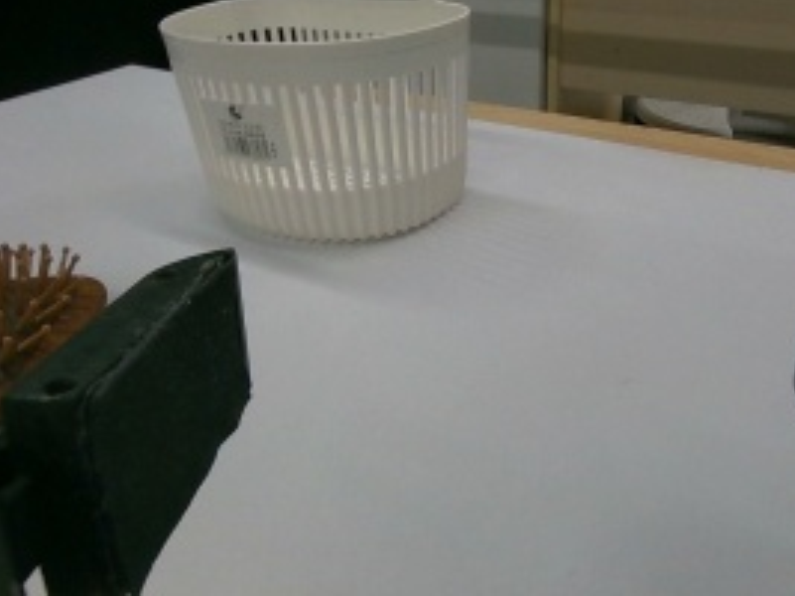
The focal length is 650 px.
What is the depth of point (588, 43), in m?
1.452
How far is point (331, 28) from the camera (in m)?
0.379
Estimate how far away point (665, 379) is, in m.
0.230
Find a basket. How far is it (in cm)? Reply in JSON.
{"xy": [323, 78], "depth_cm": 27.6}
